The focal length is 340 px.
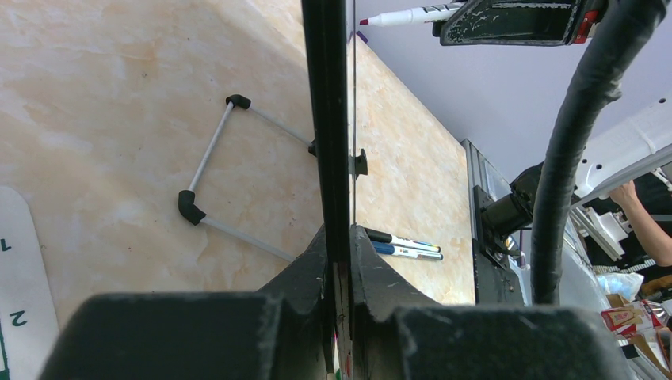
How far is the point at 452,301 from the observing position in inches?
16.19

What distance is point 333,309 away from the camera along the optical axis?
0.316 ft

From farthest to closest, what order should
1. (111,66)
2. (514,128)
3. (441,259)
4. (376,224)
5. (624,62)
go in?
(514,128) > (441,259) > (376,224) > (111,66) > (624,62)

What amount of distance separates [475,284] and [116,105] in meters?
0.457

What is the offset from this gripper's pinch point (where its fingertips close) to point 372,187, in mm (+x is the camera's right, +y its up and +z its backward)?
(38, 23, -281)

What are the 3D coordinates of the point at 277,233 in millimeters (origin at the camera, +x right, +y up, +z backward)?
(-52, -35, -280)

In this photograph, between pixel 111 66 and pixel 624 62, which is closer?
pixel 624 62

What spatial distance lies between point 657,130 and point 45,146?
640 mm

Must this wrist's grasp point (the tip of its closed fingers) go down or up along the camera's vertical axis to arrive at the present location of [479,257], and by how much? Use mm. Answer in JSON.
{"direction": "down", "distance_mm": 84}

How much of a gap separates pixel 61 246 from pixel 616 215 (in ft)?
6.113

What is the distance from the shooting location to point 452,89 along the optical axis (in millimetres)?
814

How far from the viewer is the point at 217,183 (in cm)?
26.3

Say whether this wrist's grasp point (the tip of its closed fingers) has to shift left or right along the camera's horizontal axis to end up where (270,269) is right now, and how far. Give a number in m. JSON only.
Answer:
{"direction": "left", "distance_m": 0.053}

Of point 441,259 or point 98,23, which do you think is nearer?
point 98,23

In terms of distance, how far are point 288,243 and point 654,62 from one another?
812mm

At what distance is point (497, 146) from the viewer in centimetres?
86.2

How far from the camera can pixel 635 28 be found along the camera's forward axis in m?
0.066

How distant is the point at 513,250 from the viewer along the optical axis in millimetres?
599

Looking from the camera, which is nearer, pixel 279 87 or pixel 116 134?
pixel 116 134

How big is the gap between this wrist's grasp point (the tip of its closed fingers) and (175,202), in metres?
0.140

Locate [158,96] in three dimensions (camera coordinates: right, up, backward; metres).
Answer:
(-0.146, 0.074, -0.271)

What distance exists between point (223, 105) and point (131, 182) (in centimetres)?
12.5

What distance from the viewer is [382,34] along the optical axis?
787 mm

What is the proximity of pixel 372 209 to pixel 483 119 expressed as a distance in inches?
22.26

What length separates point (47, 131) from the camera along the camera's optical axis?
200 mm

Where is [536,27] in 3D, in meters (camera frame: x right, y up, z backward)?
(0.133, 0.111, -0.232)

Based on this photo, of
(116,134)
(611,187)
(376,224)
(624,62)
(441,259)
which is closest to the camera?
(624,62)
